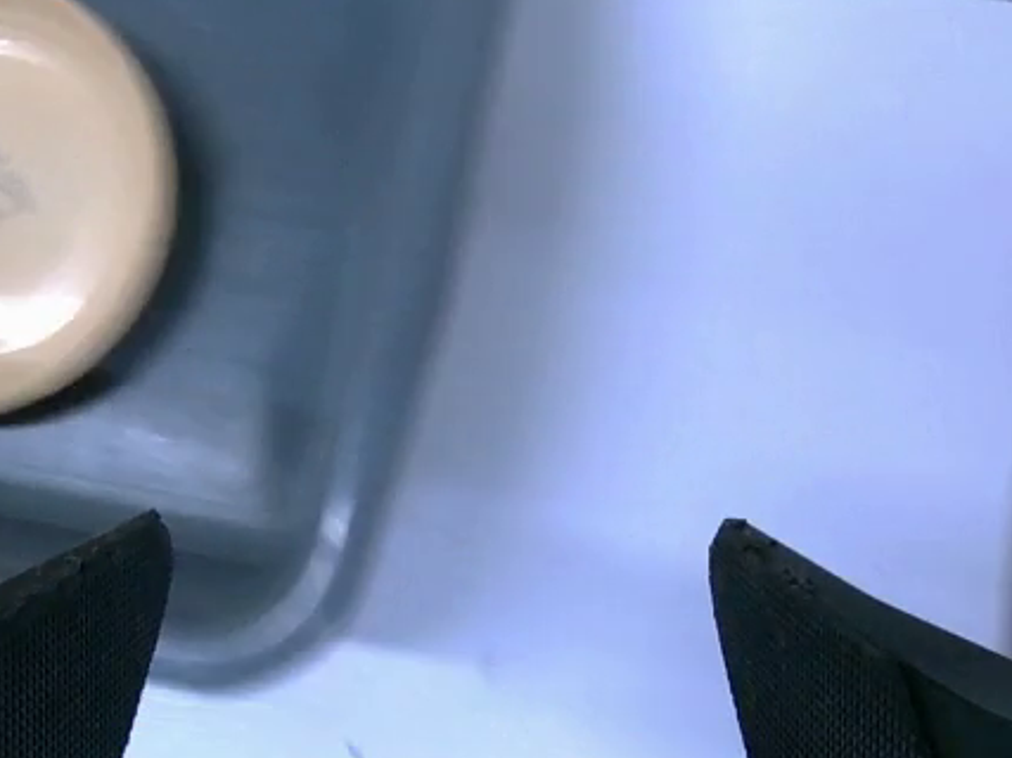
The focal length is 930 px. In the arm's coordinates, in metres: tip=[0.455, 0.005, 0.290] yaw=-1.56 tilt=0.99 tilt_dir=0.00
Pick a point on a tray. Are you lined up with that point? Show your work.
Tray: at (306, 3)
Going straight down, the gripper lands at: (456, 533)
Offset right in the image: about -0.069 m
Offset up in the image: about 0.244 m
Image right, in the arm's axes = (cos(yaw), sin(yaw)) = (cos(-1.56), sin(-1.56)) = (0.011, -1.000)
Image up, in the arm's axes = (-sin(yaw), cos(yaw)) = (1.000, 0.011)
Move = offset right * image right + offset up * image up = -0.069 * (0.011, -1.000) + 0.244 * (1.000, 0.011) = (0.243, 0.072) m
Goal = tip + move = (0.455, 0.005) + (0.243, 0.072) = (0.698, 0.077) m
Length of the move = sqrt(0.243^2 + 0.072^2) = 0.253 m
Lined up (within 0.02 m)? 0.253 >= 0.02, so no
